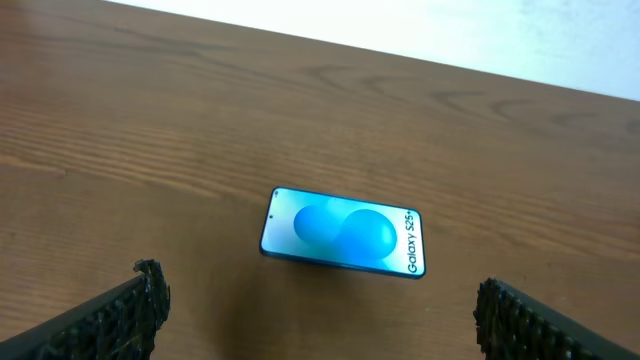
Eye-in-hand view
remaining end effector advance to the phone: 7.5 inches
